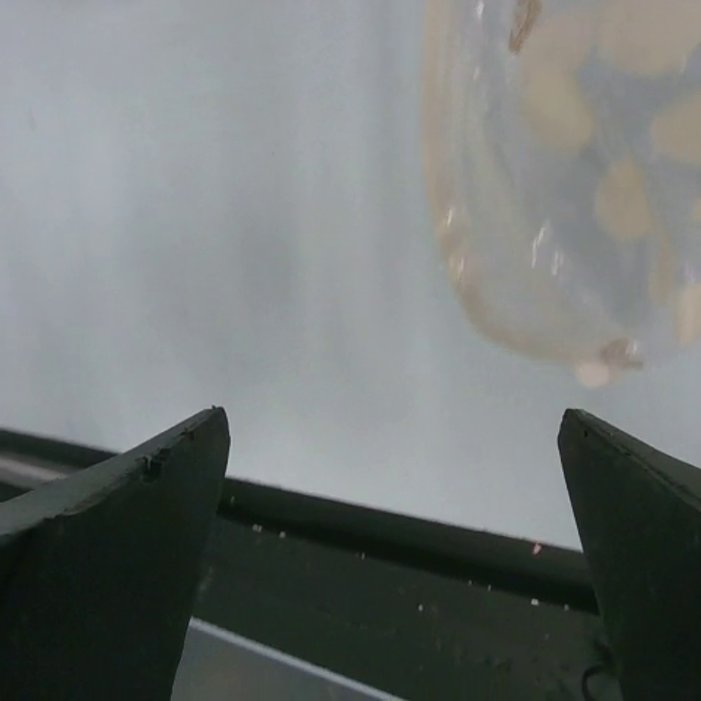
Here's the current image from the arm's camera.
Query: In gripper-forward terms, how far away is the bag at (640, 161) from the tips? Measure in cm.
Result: Approx. 18.5 centimeters
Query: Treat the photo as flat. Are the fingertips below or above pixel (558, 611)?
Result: Above
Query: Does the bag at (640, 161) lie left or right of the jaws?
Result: Right
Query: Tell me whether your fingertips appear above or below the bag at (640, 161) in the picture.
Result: Below
